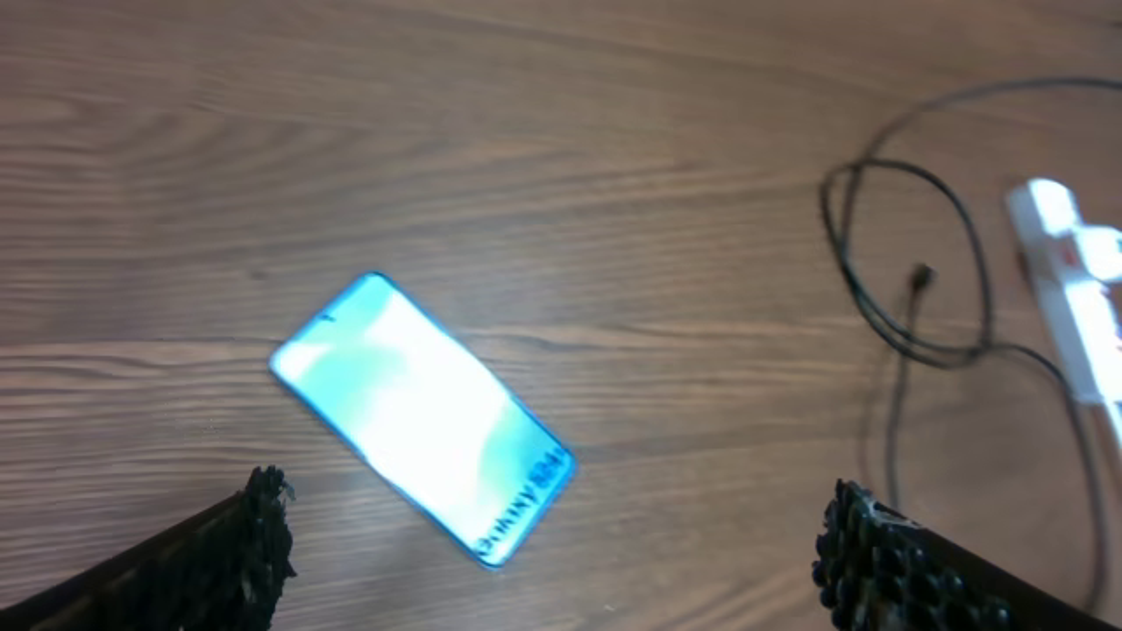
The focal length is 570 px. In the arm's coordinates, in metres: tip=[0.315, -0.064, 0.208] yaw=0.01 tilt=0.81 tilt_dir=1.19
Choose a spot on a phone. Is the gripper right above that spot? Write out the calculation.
Phone: pixel (411, 400)
Spot straight below the gripper: (401, 489)
Error right in the picture ~ 0.001 m
Error up in the picture ~ 0.045 m
Picture right, in the arm's axes = (cos(yaw), sin(yaw)) = (cos(0.01), sin(0.01)) = (1.000, 0.010)
Picture up, in the arm's axes = (-sin(yaw), cos(yaw)) = (-0.010, 1.000)
Move = error right * picture right + error up * picture up = 0.001 * (1.000, 0.010) + 0.045 * (-0.010, 1.000) = (0.001, 0.045) m
Goal = tip + move = (0.315, -0.064) + (0.001, 0.045) = (0.316, -0.019) m
Length of the move = sqrt(0.001**2 + 0.045**2) = 0.045 m
Lined up (within 0.02 m)? 0.045 >= 0.02, so no
